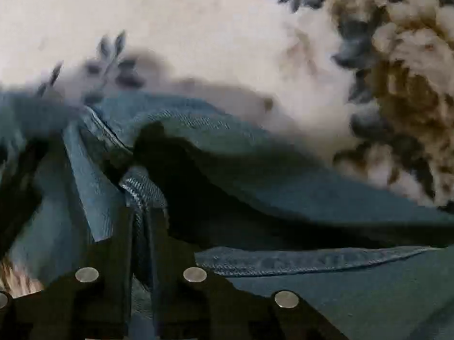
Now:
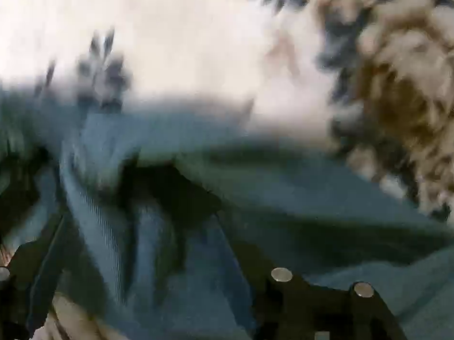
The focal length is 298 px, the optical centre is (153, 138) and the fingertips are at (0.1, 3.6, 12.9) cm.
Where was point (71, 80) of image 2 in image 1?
[78, 80]
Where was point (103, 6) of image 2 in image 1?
[113, 5]
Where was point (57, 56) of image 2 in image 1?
[63, 57]
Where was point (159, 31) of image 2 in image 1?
[175, 31]
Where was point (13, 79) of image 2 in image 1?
[14, 82]
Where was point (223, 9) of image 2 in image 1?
[239, 9]
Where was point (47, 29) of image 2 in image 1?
[52, 29]
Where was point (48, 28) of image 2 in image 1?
[53, 28]
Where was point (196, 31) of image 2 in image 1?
[214, 31]
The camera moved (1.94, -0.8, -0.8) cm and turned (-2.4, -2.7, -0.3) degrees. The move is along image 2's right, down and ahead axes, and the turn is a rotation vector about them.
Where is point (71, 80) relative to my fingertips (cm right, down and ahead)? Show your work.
Same point in image 1: (78, 80)
Lens distortion: small
With the camera's turn undone = (78, 80) rotated by (2.4, 2.7, 0.3) degrees = (92, 67)
Parallax in x = 92 - 71 = 21 px
Pixels from centre = 92 - 153 = -61 px
Depth = (focal length * move right - pixels from centre * move ahead) / parallax = (298 * 1.94 - (-61) * (-0.8)) / 21 = (578.12 - 48.8) / 21 = 529.32 / 21 = 25.2 cm
Right of the camera: about -7.3 cm
Down from the camera: about -5.1 cm
From the fingertips = (right, down, depth) - fingertips = (-7.3, -5.1, 25.2) - (0.1, 3.6, 12.9) = (-7.4, -8.7, 12.3) cm
Would the fingertips close on that exact spot? no
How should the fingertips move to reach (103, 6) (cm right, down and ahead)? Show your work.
Same point in image 1: (113, 5)
Lens distortion: noticeable, but triangulation still works here
With the camera's turn undone = (113, 5) rotated by (2.4, 2.7, 0.3) degrees = (127, -10)
Parallax in x = 127 - 103 = 24 px
Pixels from centre = 127 - 153 = -26 px
Depth = (focal length * move right - pixels from centre * move ahead) / parallax = (298 * 1.94 - (-26) * (-0.8)) / 24 = (578.12 - 20.8) / 24 = 557.32 / 24 = 23.2 cm
Right of the camera: about -4.3 cm
Down from the camera: about -11.1 cm
From the fingertips = (right, down, depth) - fingertips = (-4.3, -11.1, 23.2) - (0.1, 3.6, 12.9) = (-4.4, -14.7, 10.3) cm
Would the fingertips close on that exact spot? no
